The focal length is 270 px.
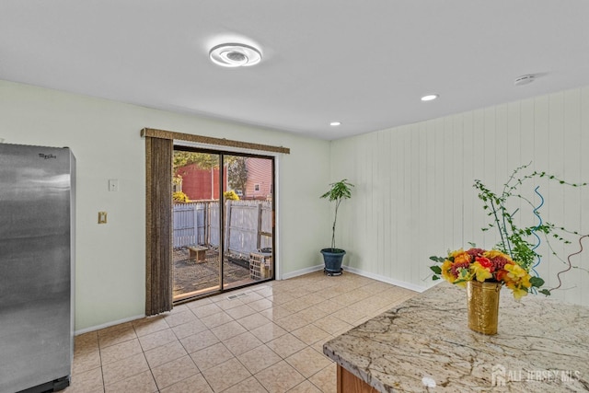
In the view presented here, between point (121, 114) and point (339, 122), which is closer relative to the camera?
point (121, 114)

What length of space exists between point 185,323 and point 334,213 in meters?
3.08

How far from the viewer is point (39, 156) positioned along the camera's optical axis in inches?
74.4

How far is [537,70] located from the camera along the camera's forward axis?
220 centimetres

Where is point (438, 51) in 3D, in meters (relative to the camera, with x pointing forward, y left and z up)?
(1.91, -1.02, 1.03)

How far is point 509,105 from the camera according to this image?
2986mm

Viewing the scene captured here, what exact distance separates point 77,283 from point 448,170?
14.5 ft

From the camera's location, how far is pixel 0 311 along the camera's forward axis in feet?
5.74

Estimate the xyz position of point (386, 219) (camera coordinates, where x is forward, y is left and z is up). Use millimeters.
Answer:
(4211, -1428, -359)

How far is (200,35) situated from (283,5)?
1.97ft

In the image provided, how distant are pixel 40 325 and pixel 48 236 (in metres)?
0.62

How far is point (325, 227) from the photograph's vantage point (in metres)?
5.05

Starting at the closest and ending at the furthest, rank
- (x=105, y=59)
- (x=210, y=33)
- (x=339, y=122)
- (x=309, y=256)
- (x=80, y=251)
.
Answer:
(x=210, y=33) → (x=105, y=59) → (x=80, y=251) → (x=339, y=122) → (x=309, y=256)

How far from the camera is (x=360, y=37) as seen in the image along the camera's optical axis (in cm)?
174

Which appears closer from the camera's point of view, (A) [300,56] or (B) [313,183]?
(A) [300,56]

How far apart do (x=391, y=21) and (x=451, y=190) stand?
8.52ft

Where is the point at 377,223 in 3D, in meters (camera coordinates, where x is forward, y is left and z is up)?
(4.33, -1.34, -0.43)

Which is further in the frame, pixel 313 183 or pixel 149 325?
pixel 313 183

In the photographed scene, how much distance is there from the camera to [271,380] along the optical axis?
206 centimetres

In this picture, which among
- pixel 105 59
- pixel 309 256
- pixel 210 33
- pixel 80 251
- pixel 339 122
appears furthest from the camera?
pixel 309 256

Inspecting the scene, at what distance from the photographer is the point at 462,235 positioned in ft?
11.2

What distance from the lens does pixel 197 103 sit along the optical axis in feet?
9.71

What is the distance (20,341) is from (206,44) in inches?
92.5
